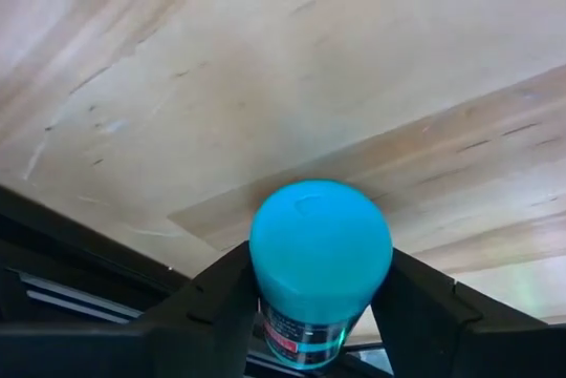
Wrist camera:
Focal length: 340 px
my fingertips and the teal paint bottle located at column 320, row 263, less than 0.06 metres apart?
yes
